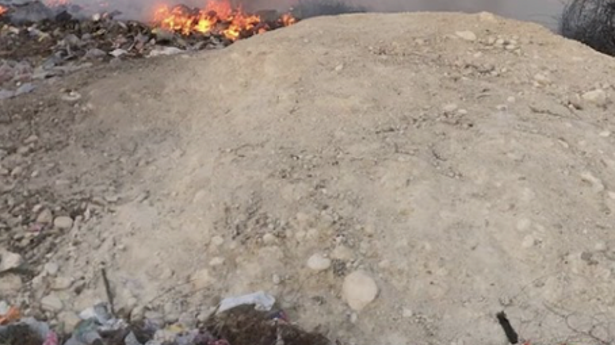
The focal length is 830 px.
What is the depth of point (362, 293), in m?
3.342
